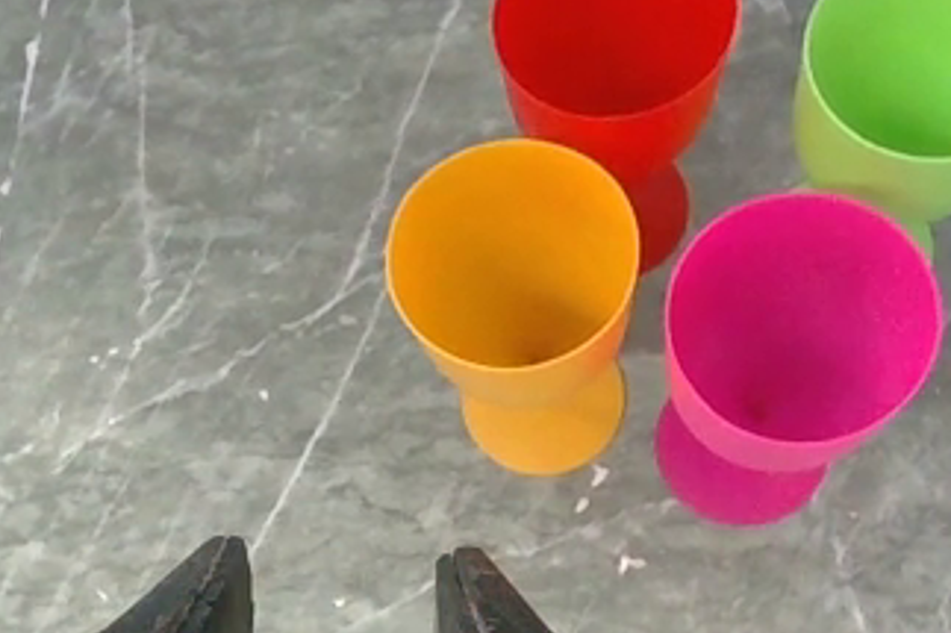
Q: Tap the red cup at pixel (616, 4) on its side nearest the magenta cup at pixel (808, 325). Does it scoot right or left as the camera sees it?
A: left
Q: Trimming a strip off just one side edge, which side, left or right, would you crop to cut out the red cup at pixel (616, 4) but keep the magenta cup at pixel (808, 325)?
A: left
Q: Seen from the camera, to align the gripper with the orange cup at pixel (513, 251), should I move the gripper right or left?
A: right
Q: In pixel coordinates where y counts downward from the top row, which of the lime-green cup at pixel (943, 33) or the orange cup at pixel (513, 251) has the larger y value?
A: the orange cup
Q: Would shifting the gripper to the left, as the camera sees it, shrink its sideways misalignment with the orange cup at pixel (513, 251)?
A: no
